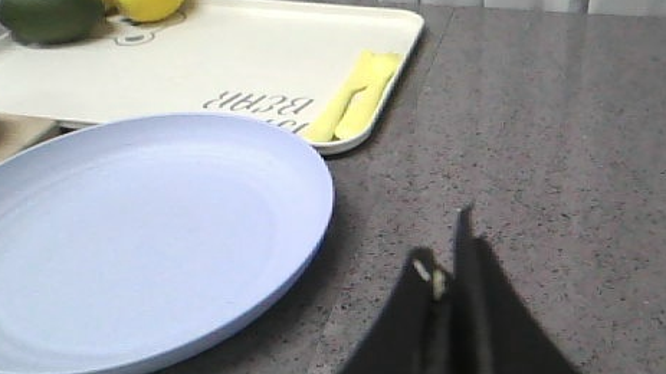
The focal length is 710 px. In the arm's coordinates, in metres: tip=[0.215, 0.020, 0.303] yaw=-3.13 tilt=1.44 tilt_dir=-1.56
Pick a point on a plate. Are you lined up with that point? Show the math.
Plate: at (143, 236)
Going straight down, the gripper lands: below the picture
Error right in the picture: about -0.187 m
Error up in the picture: about 0.254 m
Picture right, in the arm's axes = (cos(yaw), sin(yaw)) = (cos(-3.13), sin(-3.13)) = (-1.000, -0.012)
Picture up, in the arm's axes = (-sin(yaw), cos(yaw)) = (0.012, -1.000)
Move = error right * picture right + error up * picture up = -0.187 * (-1.000, -0.012) + 0.254 * (0.012, -1.000) = (0.190, -0.252) m
Target = tip + move = (0.215, 0.020) + (0.190, -0.252) = (0.405, -0.232) m
Length of the move = sqrt(0.190^2 + (-0.252)^2) = 0.316 m
Lined up (within 0.02 m)? 0.316 >= 0.02, so no
